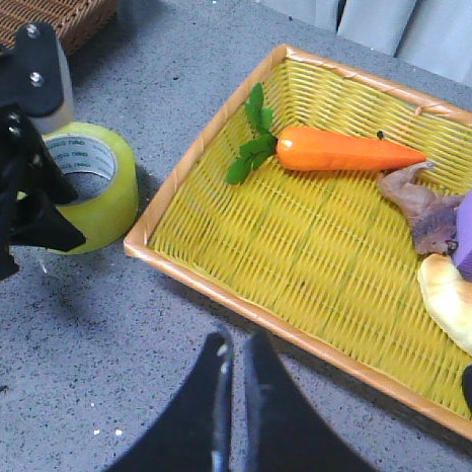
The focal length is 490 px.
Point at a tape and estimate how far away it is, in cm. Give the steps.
Pixel: (81, 147)
Edges: (84, 123), (107, 244)
Size in pixels = sqrt((107 - 84)^2 + (244 - 123)^2) = 123 px
Physical size: about 11.2 cm
Depth = focal length * physical size / size in pixels = 490 * 11.2 / 123 = 44.6 cm
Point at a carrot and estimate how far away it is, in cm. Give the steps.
Pixel: (304, 147)
Edges: (276, 148), (411, 148)
Size in pixels = 411 - 276 = 135 px
Physical size: about 12.8 cm
Depth = focal length * physical size / size in pixels = 490 * 12.8 / 135 = 46.5 cm
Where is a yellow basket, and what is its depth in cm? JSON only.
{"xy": [306, 253], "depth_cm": 43.4}
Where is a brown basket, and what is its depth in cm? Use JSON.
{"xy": [77, 19], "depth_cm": 50.1}
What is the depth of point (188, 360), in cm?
38.1
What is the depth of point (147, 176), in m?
0.479
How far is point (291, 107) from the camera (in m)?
0.514
